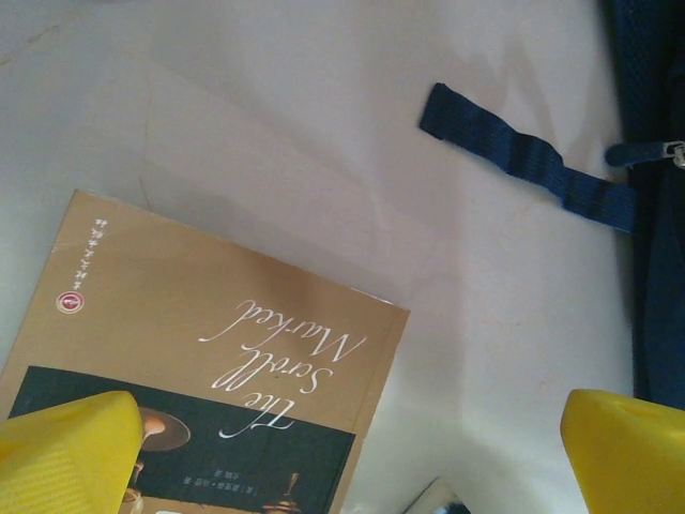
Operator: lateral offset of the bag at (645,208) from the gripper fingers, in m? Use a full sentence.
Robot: Lining my fingers up with the bag at (645,208) takes a sideways move of 0.178 m to the right.
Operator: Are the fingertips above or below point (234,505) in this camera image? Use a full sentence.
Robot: In the camera image, the fingertips are above point (234,505).
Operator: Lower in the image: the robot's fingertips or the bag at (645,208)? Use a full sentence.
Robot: In the image, the robot's fingertips appear lower than the bag at (645,208).
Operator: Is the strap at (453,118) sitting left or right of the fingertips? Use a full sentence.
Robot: Aligning the TCP with the strap at (453,118) requires a shift to the right.
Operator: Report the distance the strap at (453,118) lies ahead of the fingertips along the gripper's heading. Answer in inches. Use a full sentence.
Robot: Counting only the direction the gripper points, the strap at (453,118) is ahead of the jaw tips by 6.1 in.
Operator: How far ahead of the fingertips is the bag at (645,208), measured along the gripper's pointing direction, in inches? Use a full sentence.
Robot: To be level with the bag at (645,208), the gripper must still advance 6.6 in.
